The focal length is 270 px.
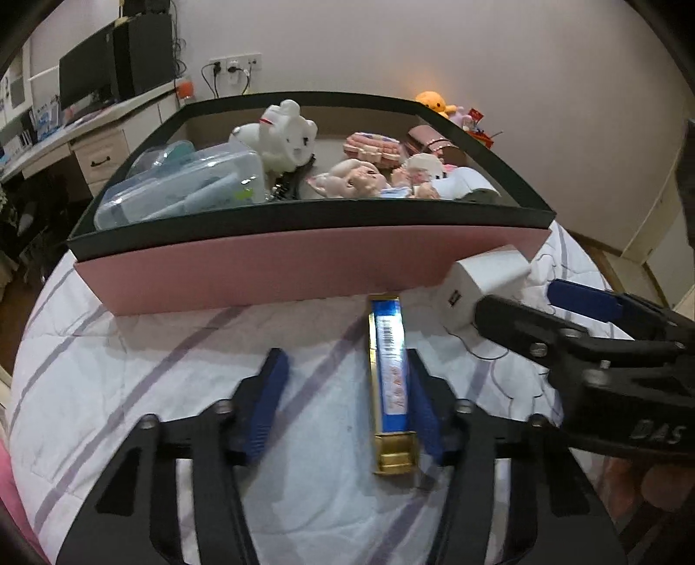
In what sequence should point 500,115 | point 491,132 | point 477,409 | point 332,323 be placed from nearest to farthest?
point 477,409 → point 332,323 → point 500,115 → point 491,132

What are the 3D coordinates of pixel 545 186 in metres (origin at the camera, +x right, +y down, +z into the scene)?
(1.323, -0.641, 1.266)

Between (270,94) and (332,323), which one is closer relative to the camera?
(332,323)

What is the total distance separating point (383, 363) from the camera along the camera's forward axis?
11.1 centimetres

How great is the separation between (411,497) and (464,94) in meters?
1.421

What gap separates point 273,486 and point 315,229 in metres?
0.105

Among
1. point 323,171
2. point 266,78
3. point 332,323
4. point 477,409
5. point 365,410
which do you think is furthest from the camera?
point 266,78

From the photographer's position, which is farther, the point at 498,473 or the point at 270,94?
the point at 270,94

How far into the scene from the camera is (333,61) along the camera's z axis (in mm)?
849

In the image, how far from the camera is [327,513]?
0.255ft

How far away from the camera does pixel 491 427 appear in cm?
6.4

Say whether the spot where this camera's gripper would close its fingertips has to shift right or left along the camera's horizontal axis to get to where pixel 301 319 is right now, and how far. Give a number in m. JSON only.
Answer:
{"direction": "left", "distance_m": 0.020}

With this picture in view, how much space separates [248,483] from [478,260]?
5.76 inches

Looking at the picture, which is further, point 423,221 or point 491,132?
point 491,132

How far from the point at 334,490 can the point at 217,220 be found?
0.115 meters

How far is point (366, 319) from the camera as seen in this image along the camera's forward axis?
0.138 meters

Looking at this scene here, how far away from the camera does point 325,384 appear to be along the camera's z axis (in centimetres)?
11.4

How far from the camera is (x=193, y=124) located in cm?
22.6

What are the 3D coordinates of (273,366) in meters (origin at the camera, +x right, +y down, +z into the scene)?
(-0.027, 0.032, 0.101)

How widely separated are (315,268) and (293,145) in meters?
0.110

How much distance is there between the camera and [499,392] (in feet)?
0.380

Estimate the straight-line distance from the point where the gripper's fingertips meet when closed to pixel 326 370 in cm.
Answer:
1.4

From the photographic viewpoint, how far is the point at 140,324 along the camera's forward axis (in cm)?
11.8

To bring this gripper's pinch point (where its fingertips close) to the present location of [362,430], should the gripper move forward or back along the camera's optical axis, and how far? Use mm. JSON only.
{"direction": "back", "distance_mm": 28}

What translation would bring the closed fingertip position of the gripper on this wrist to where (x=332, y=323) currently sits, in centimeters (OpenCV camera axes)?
(-0.4, -1.6, 0.4)

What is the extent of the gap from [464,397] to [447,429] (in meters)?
0.054

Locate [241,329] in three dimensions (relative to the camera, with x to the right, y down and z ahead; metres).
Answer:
(-0.049, 0.022, 0.126)
